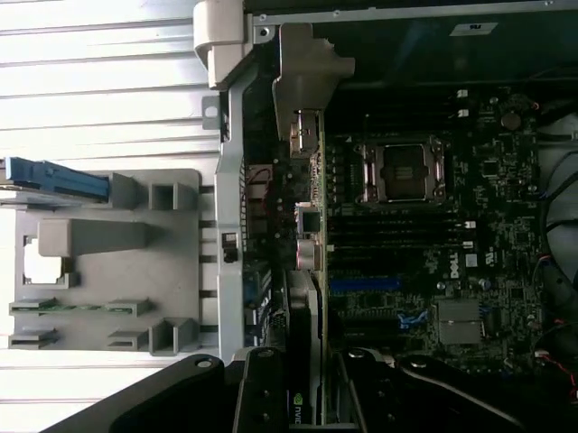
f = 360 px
Would lifting the processor socket straight up in the picture leave it on the left side of the image?
Answer:
No
If the processor socket were dragged vertically to the bottom of the photo, would the bottom-right quarter contain it?
Answer:
Yes
To slide the motherboard located at (432, 248) toward the centre of the photo, which side of it should I push, left or right?
Answer:
Right
